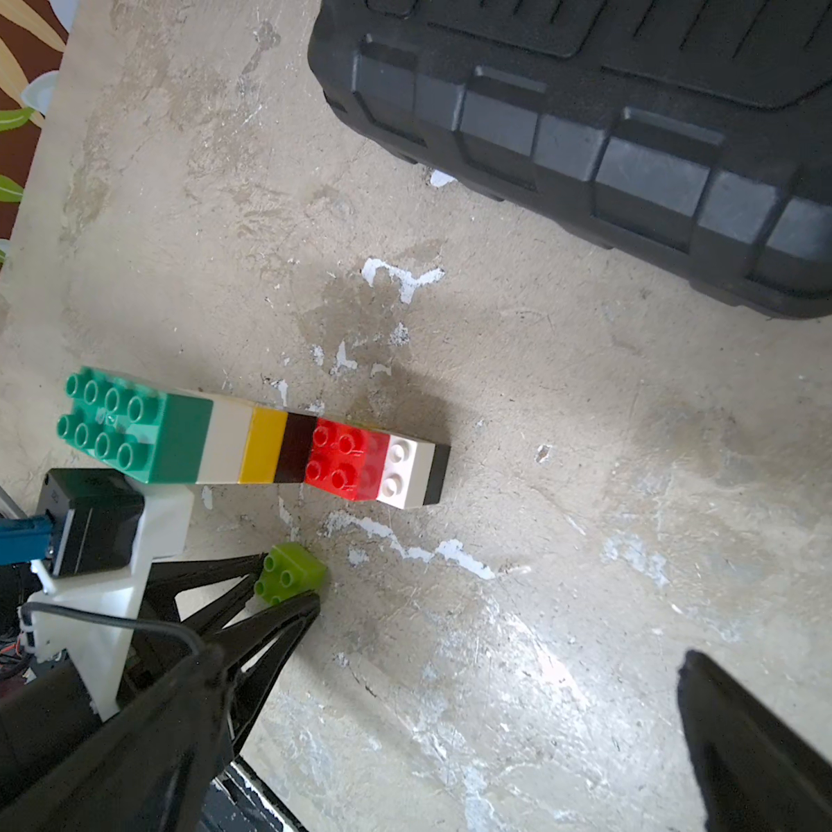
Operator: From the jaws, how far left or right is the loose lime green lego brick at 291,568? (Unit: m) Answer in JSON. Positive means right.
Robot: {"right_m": -0.093}
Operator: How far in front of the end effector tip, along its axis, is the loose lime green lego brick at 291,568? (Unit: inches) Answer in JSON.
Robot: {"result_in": 6.0}
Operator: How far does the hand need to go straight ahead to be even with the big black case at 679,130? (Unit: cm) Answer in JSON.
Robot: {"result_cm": 11.4}
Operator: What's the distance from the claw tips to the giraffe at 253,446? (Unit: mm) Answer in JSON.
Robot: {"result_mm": 140}
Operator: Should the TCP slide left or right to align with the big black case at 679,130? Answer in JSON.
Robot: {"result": "right"}
